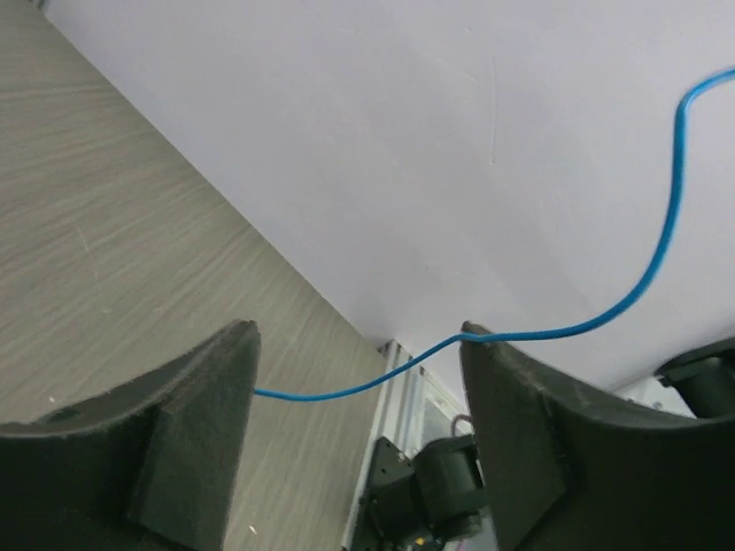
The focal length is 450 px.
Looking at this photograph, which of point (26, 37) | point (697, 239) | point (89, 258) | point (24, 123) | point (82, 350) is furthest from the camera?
point (697, 239)

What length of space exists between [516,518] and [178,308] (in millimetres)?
438

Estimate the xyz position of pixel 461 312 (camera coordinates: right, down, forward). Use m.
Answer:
(0.147, 0.056, 0.719)

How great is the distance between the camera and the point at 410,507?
45.5 cm

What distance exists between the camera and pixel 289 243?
0.69 metres

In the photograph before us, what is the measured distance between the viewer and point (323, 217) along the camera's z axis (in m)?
0.68

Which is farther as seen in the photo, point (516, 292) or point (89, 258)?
point (516, 292)

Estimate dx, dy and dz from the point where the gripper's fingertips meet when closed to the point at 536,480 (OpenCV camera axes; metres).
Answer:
(0.034, 0.019, -0.067)

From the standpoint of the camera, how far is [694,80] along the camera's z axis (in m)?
0.52

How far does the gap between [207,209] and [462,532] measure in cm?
48.2

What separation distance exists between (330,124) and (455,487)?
1.551ft

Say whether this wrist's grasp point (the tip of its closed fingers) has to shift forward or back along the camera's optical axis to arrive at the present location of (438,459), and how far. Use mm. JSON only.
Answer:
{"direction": "forward", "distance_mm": 286}

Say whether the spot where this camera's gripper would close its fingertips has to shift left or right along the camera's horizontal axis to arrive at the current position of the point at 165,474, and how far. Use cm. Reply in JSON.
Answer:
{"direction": "left", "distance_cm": 3.2}

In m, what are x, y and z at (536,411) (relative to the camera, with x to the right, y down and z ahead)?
(0.031, 0.024, 0.082)

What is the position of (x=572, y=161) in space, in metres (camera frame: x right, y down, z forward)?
(0.265, -0.152, 0.583)

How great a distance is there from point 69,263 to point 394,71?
1.414 feet

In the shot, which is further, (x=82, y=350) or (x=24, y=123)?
(x=24, y=123)

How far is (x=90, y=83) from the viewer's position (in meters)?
0.57

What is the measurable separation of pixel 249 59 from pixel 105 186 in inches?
10.19

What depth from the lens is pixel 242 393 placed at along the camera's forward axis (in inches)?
5.01

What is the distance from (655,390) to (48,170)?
0.83m

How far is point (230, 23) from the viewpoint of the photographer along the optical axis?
0.59 m

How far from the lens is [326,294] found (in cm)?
72.0

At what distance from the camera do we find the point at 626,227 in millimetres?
608

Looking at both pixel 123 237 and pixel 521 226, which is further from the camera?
pixel 521 226

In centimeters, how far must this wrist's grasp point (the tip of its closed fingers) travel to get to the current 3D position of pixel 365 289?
57.7

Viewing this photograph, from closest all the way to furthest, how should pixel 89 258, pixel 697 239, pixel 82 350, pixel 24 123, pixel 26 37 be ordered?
1. pixel 82 350
2. pixel 89 258
3. pixel 24 123
4. pixel 26 37
5. pixel 697 239
